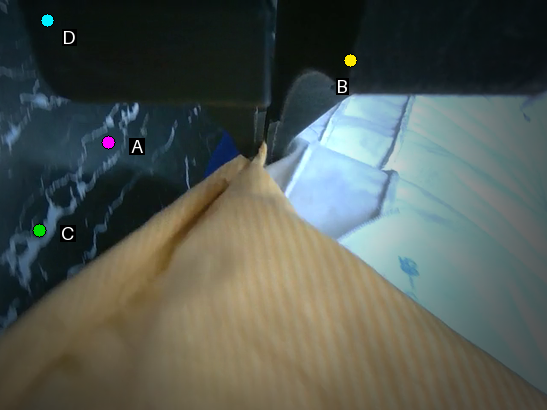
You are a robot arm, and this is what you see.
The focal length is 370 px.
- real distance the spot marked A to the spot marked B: 33 centimeters
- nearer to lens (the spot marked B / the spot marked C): the spot marked B
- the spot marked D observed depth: 3 centimeters
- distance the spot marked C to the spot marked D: 29 centimeters
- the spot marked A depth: 32 centimeters
